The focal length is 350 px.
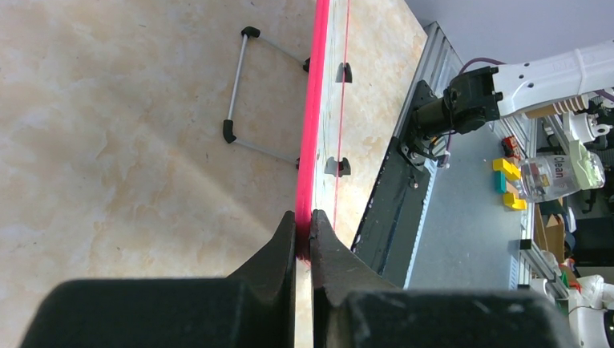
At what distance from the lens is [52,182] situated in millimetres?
270

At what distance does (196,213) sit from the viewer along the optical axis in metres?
0.343

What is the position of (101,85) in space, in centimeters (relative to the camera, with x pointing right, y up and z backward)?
(-18.5, 8.0, -30.9)

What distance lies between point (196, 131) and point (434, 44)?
2.080 feet

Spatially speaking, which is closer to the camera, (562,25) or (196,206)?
(196,206)

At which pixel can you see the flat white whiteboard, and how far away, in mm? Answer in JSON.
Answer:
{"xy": [313, 102], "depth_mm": 142}

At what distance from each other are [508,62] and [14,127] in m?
0.931

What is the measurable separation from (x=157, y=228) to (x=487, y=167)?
30.44 inches

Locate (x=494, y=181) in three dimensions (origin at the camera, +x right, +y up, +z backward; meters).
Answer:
(0.459, -0.019, -0.843)

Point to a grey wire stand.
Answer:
[236, 87]

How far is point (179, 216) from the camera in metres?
0.331

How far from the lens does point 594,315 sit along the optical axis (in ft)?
2.684

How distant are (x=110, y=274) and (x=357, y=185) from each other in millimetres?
336

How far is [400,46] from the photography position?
2.248 feet

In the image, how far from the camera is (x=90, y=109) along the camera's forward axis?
11.76 inches

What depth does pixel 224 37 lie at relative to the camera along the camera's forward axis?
0.408 metres

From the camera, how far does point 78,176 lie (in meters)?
0.283

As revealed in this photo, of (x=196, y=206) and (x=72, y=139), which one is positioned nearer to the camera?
(x=72, y=139)

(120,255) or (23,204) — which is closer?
(23,204)
